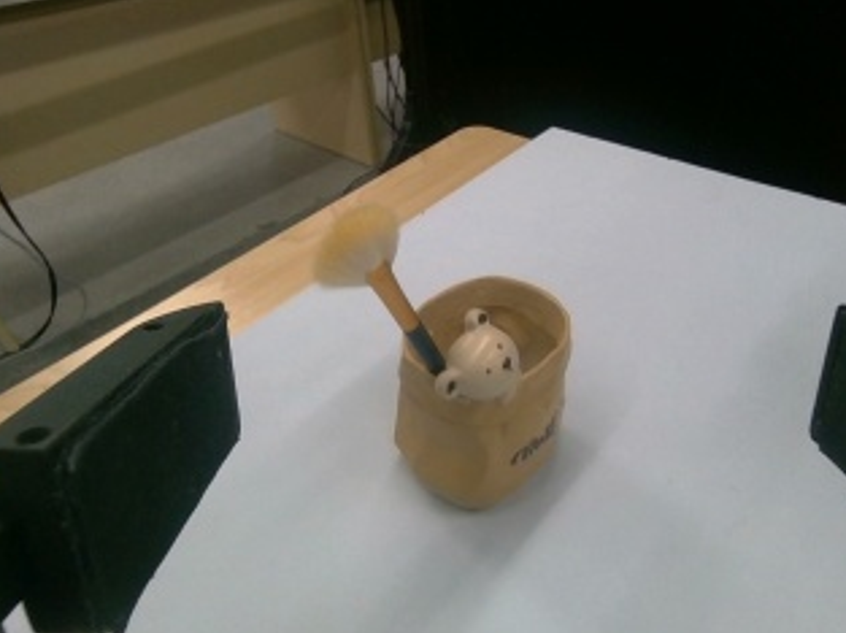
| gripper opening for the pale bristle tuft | 2.3 centimeters. |
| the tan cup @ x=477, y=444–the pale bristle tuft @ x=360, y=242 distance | 11.0 centimeters. |
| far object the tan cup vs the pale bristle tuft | The tan cup. |
